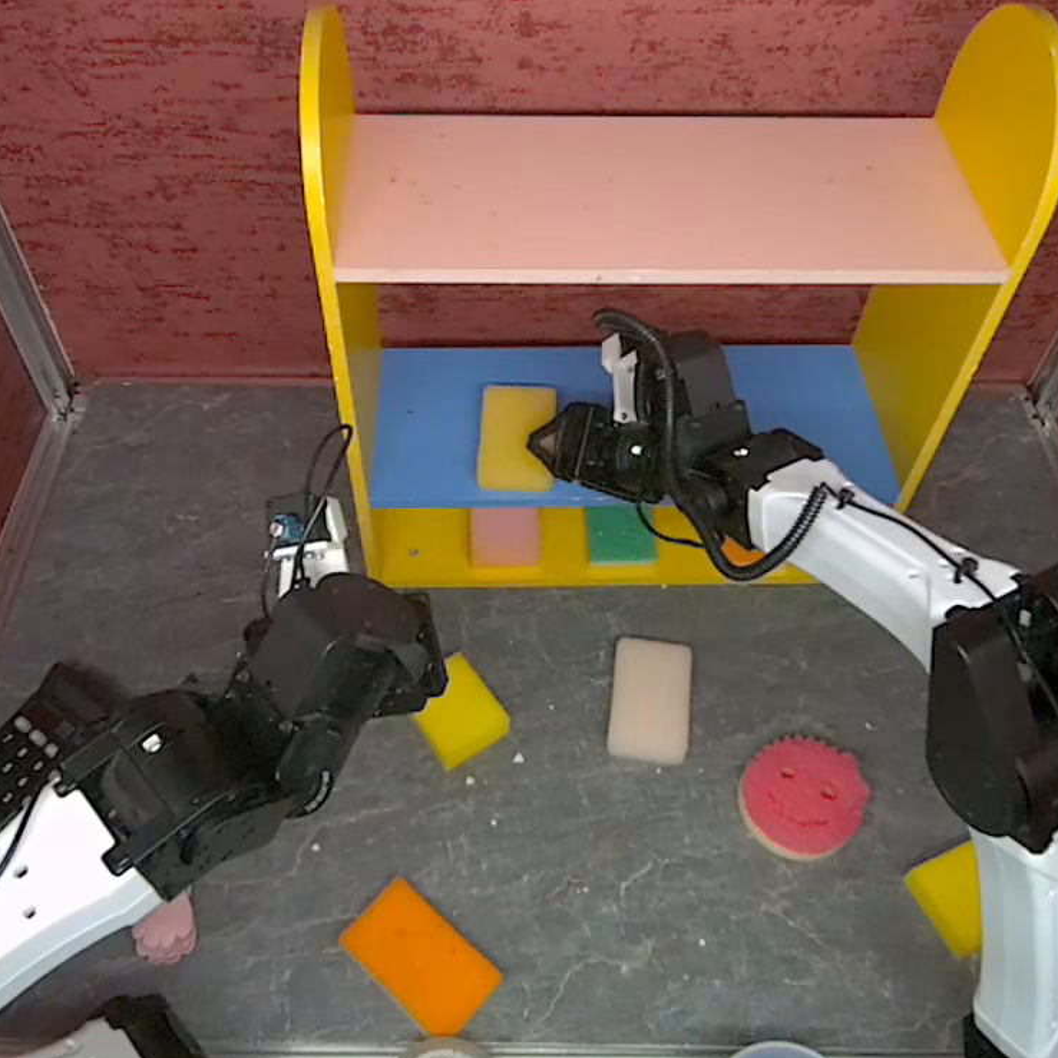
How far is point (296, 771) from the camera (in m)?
0.534
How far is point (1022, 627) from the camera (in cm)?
58.6
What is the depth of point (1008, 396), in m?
1.244
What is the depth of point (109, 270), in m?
1.151
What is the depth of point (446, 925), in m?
0.831
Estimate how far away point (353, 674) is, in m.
0.512
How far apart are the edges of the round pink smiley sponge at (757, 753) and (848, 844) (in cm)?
10.2
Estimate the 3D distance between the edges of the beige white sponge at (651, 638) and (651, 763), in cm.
12.0
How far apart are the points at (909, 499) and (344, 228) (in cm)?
56.2
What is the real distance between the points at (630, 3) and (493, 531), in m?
0.506
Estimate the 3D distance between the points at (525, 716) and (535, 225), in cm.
45.0
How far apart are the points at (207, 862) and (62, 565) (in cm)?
67.8
